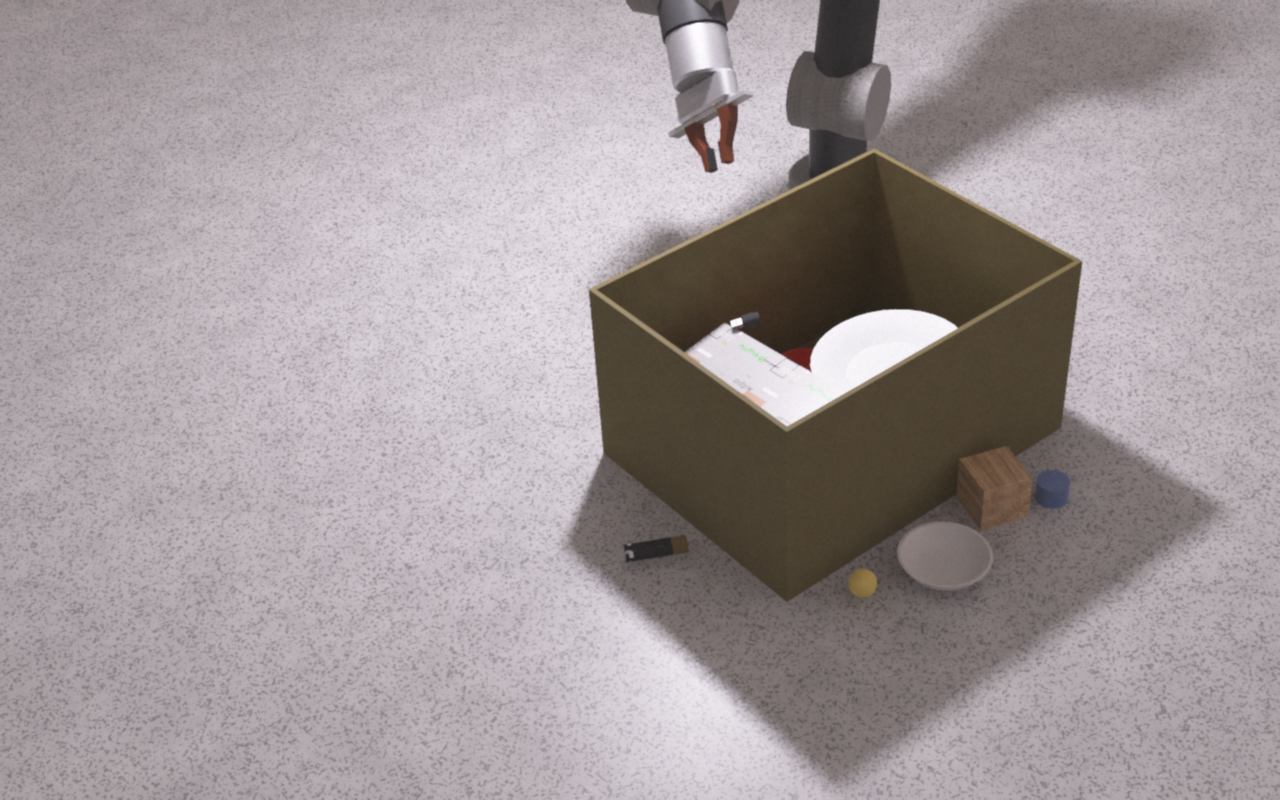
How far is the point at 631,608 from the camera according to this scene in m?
1.713

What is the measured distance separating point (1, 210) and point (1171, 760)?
1.674m

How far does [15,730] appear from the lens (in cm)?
163.4

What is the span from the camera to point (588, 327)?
2.078 metres

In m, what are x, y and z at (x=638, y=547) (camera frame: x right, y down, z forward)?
(-0.002, 0.149, 1.754)

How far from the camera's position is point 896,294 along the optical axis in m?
2.014

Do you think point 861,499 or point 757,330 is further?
point 757,330

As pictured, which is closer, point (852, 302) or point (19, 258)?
point (852, 302)

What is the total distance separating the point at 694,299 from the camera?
6.108 feet

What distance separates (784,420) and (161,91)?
1.317 meters

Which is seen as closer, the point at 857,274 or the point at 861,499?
the point at 861,499

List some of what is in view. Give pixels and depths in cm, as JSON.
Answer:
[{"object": "plug", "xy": [746, 321], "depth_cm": 183.2}, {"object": "cube", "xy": [994, 488], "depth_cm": 174.0}]

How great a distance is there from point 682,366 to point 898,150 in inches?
31.78

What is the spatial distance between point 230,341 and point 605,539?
1.940 feet

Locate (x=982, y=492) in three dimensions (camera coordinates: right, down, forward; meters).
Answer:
(0.344, 0.093, 1.741)

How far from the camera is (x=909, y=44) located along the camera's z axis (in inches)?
101.68

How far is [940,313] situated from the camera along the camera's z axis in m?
1.963

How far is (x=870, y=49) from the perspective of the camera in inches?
84.04
